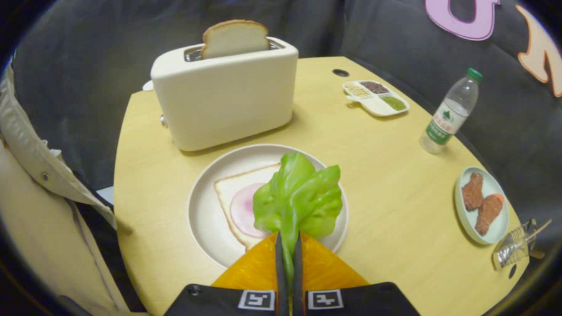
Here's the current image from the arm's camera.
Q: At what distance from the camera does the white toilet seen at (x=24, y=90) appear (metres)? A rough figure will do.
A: The camera can't see the white toilet from here.
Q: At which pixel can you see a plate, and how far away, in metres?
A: (x=200, y=211), 0.24 m
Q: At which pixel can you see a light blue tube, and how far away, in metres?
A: No light blue tube in view, so I can't say.
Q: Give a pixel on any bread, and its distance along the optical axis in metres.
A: (x=232, y=187), 0.26 m
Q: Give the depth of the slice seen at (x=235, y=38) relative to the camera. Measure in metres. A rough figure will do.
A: It's about 0.21 m away.
